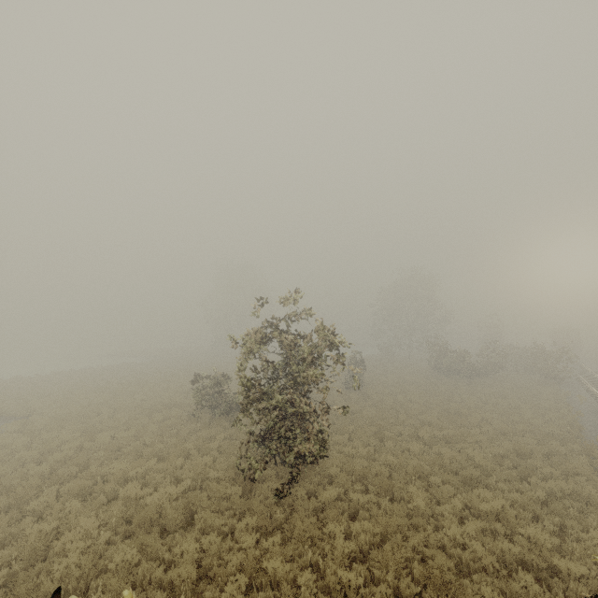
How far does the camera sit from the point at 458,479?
10734mm

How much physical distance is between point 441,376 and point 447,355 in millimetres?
2318

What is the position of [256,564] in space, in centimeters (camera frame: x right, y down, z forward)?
(-107, 669, 752)

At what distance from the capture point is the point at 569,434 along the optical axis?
1573 centimetres

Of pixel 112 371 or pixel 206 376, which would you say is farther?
pixel 112 371

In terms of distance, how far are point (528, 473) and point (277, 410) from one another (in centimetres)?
1041

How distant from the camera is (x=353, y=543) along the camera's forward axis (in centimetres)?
793

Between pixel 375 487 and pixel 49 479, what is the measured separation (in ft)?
37.7

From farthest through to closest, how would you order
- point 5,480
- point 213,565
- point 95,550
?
point 5,480 → point 95,550 → point 213,565

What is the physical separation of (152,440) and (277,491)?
8292 millimetres

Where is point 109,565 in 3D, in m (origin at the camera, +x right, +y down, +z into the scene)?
(-4.35, 6.13, 6.88)

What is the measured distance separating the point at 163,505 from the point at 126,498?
4.88 feet

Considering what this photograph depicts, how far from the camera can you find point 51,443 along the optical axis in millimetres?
13648

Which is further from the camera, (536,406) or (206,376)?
(536,406)

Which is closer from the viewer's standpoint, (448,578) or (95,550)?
(448,578)

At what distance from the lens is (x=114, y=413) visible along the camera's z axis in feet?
63.8

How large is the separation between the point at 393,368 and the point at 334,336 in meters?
31.0

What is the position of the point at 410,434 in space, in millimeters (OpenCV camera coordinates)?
(5701, 6941, 15266)

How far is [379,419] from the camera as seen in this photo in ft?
59.3

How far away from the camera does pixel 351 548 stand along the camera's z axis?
7.61 metres

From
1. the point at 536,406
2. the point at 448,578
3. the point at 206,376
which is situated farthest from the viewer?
the point at 536,406

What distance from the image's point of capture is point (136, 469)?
11234mm
